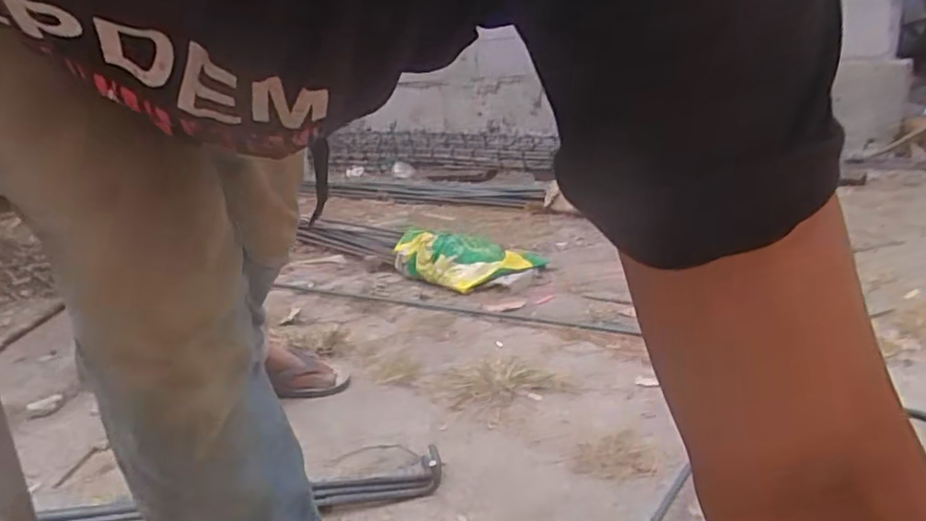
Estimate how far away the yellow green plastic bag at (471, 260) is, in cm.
173.1
